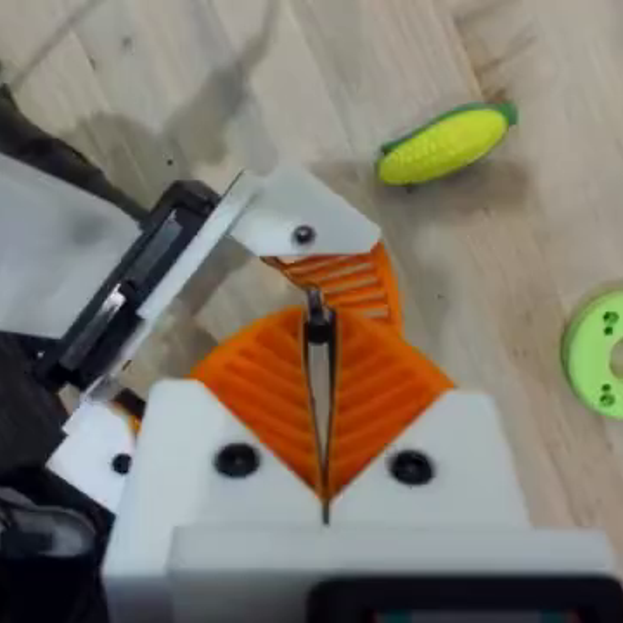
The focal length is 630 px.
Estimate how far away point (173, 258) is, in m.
0.248
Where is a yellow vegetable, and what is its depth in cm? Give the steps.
Location: (461, 135)
Endpoints: (381, 178), (514, 108)
Size in pixels = √((514 - 381)² + (178 - 108)²) = 150 px
Physical size ≈ 9.2 cm
Depth = focal length · physical size / size in pixels = 630 · 9.2 / 150 = 38.6 cm
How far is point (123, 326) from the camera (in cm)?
27.1
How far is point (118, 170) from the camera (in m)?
0.438
